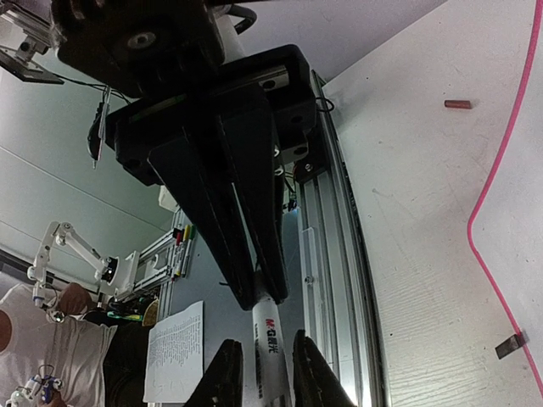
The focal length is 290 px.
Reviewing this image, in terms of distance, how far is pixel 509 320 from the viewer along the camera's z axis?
0.20m

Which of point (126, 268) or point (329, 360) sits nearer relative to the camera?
point (329, 360)

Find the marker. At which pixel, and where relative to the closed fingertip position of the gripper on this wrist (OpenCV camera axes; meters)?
[270, 335], offset (-0.001, -0.006, 0.000)

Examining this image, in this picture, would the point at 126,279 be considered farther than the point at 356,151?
Yes

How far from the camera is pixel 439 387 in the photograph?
22.1cm

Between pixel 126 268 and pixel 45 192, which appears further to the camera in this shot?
pixel 45 192

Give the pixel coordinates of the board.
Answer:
(517, 255)

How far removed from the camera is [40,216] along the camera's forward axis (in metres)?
1.48

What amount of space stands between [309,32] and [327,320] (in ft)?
1.80

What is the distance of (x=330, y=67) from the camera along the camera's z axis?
0.61 meters

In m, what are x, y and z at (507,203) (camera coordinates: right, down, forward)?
(0.198, -0.001, 0.182)

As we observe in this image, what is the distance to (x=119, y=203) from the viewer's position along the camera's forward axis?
4.780ft

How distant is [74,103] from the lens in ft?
3.12

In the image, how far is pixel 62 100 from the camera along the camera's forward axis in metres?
0.93

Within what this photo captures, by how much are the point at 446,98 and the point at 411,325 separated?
324 millimetres

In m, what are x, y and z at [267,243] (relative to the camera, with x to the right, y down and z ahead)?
(0.001, 0.015, 0.111)

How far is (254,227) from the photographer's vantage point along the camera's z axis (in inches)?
4.35

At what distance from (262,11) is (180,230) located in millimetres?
621

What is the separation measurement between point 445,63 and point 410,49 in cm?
9.9
